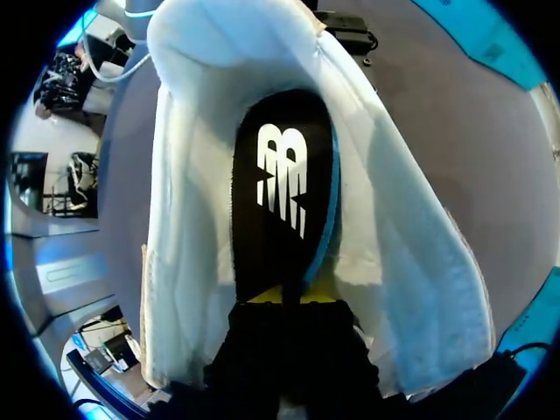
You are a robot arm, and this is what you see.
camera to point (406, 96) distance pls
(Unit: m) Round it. Approximately 0.11 m.
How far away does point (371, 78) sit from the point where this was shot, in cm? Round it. Roughly 11 cm.
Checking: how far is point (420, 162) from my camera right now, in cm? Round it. 11 cm or so.
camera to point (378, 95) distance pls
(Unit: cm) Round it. Roughly 11 cm from the viewpoint.
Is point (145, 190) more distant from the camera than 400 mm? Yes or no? No
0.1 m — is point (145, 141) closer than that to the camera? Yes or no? No
